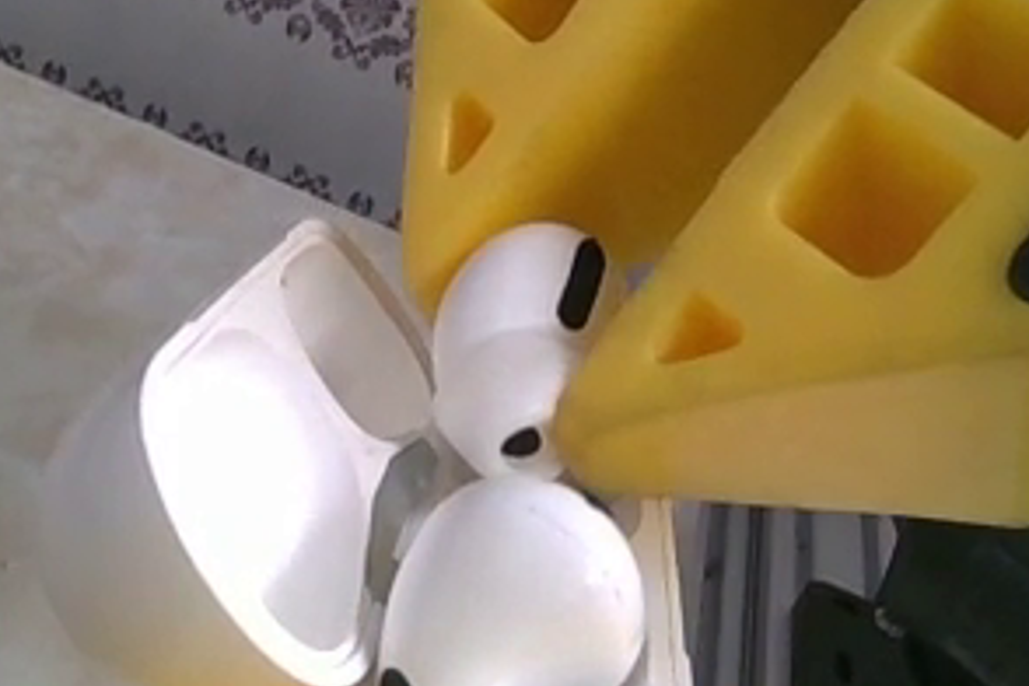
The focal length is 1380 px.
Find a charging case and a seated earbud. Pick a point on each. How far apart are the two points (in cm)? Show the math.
Charging case: pixel (229, 502), depth ≈ 7.9 cm
Seated earbud: pixel (519, 603), depth ≈ 7.7 cm
Gap across the image ≈ 1.7 cm
Depth gap = 7.9 - 7.7 = 0.2 cm
Straight-line distance = √(gap across the image² + depth gap²) = √(1.7² + 0.2²) = 1.7 cm
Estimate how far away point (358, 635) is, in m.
0.081
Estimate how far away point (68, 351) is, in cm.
49.3
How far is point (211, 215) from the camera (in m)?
0.606
